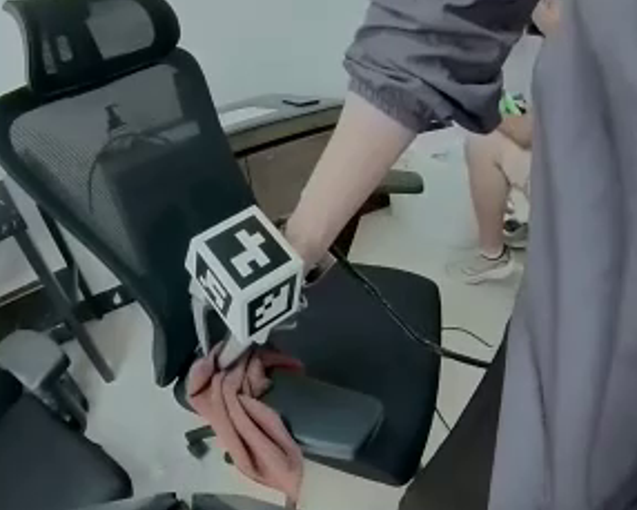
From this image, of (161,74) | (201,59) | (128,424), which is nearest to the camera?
(161,74)

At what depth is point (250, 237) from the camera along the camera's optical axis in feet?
0.902

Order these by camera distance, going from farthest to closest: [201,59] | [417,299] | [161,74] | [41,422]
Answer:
1. [201,59]
2. [417,299]
3. [161,74]
4. [41,422]

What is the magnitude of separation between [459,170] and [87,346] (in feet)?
5.464

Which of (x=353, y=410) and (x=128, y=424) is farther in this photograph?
(x=128, y=424)

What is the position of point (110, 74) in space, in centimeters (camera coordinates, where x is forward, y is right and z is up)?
(50.7, -33.3, 34.4)

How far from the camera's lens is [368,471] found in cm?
48.2

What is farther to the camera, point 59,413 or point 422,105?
point 59,413

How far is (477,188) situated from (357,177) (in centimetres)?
110.8

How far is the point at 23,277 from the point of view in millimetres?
1029

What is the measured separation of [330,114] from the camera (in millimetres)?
1120

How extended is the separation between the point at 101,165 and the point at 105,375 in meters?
0.959

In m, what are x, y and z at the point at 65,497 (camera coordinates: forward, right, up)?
(0.327, -0.367, -0.375)

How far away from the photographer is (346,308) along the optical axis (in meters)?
0.759

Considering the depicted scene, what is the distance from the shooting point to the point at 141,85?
0.574 meters

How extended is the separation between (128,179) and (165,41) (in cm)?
31.4

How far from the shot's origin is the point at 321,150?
1.160 meters

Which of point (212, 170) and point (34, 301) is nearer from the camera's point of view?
point (212, 170)

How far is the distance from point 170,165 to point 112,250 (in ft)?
0.732

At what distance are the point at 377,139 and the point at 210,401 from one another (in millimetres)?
329

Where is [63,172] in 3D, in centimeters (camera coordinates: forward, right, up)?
(40.9, -36.0, 14.5)

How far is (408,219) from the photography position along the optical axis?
1902 millimetres

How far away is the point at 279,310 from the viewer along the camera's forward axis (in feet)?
0.974
